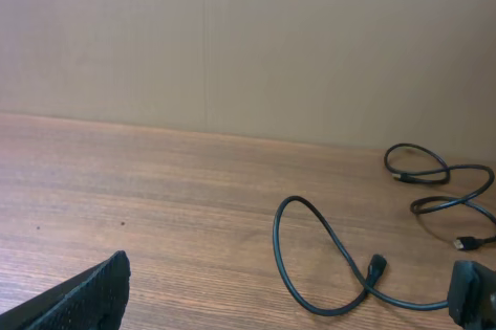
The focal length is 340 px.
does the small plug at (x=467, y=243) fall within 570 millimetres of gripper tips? Yep.
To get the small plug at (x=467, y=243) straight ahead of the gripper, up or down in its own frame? Down.
